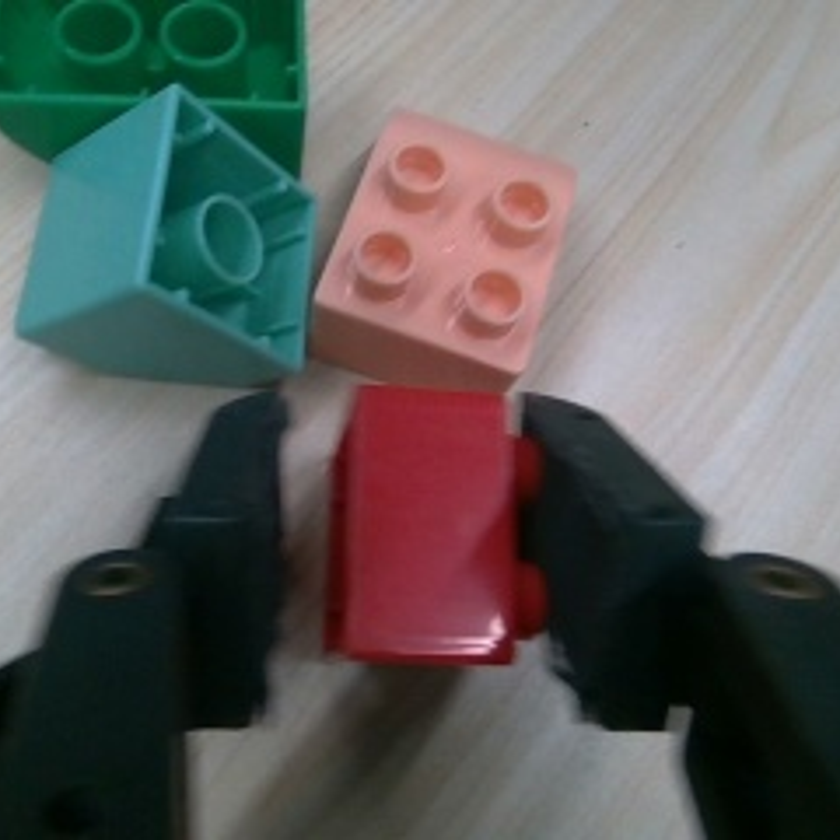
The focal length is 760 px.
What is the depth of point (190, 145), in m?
0.106
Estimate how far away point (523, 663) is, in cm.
11.3
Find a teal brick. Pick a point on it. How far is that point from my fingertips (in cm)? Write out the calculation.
Where the fingertips would meet: pixel (400, 470), depth: about 11.4 cm
Teal brick: pixel (169, 271), depth: about 10.4 cm
Ahead = object depth - fingertip depth = 10.4 - 11.4 = -1.0 cm
Right of the fingertips: about -3.2 cm
Down from the fingertips: about -2.8 cm
Distance = sqrt(ahead^2 + right^2 + down^2) = sqrt((-1.0)^2 + (-3.2)^2 + (-2.8)^2) = 4.4 cm
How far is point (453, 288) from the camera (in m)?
0.110
